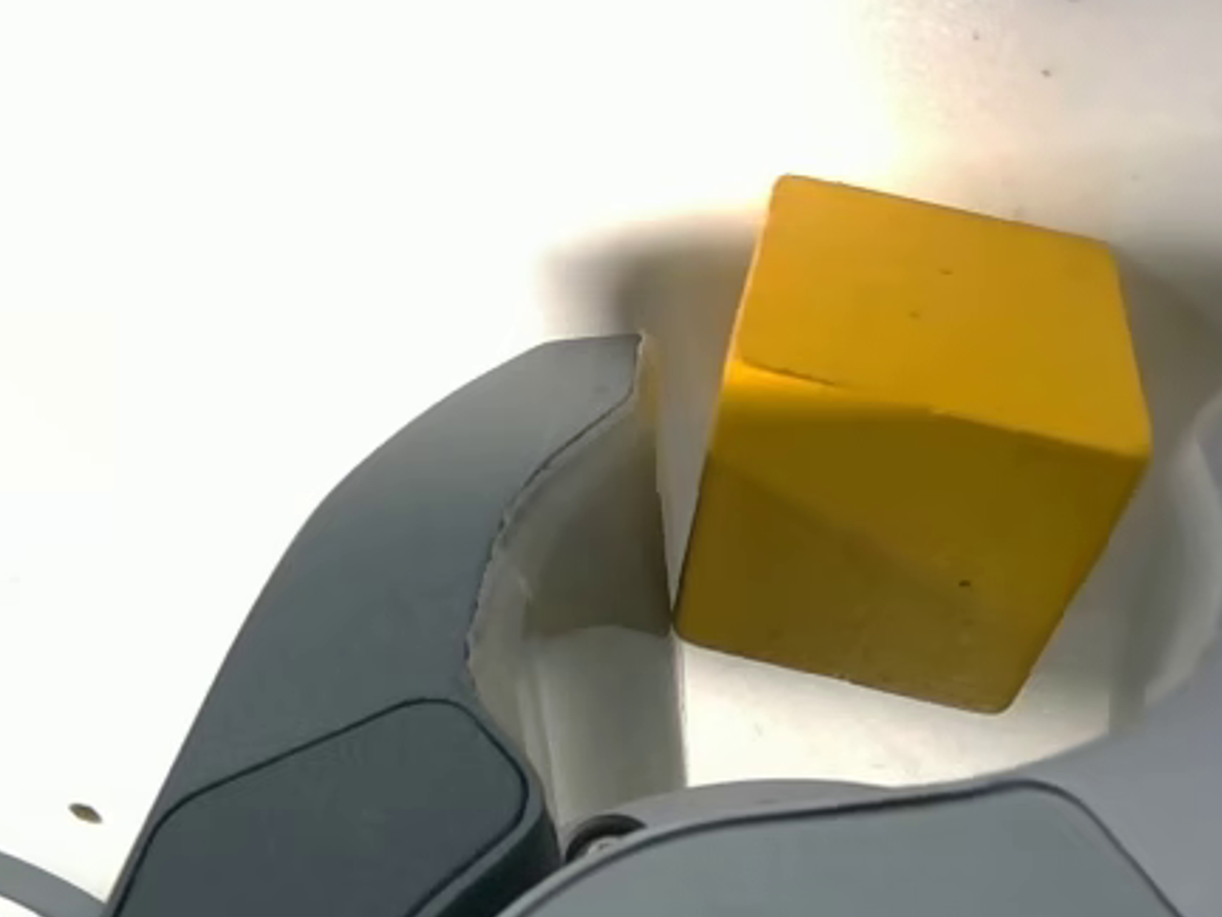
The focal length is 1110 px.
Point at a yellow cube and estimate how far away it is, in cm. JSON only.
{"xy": [929, 448], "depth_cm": 10.4}
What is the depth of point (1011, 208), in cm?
12.8
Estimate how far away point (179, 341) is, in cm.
16.8
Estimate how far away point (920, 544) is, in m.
0.111
